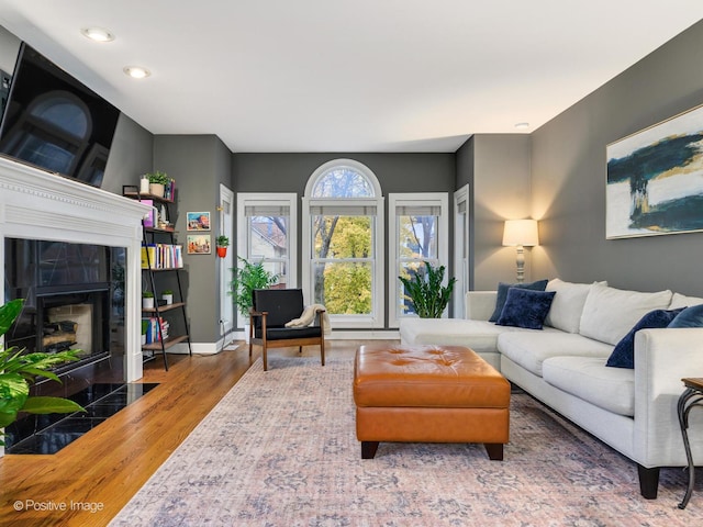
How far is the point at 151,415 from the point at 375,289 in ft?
11.8

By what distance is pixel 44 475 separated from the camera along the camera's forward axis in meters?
2.16

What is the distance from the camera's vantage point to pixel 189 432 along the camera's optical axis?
2.73 meters

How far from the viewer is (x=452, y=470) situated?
2.20 metres

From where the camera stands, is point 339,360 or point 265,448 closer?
point 265,448

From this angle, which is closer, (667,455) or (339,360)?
(667,455)

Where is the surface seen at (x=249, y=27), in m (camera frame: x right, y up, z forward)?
(-0.64, 1.49, 2.79)

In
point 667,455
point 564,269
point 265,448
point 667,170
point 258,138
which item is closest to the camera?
point 667,455

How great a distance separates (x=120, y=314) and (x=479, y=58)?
142 inches

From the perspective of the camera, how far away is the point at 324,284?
20.1ft

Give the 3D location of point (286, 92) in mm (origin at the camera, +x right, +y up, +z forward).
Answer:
(-573, 1497, 3859)

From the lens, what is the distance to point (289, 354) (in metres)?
5.05

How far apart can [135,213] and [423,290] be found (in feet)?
10.7

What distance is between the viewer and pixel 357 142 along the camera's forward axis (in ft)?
18.0

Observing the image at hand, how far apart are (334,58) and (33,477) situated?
310cm

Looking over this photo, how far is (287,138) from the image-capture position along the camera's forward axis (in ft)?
17.5

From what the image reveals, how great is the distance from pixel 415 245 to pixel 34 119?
4.48 metres

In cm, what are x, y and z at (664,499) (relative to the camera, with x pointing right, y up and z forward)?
(138, -104, 194)

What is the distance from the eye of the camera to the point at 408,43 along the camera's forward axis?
9.82 feet

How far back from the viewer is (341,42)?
9.77 ft

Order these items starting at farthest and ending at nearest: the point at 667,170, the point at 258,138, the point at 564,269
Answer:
the point at 258,138, the point at 564,269, the point at 667,170

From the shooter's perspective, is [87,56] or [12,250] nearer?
[12,250]

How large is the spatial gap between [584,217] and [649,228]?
2.97 feet
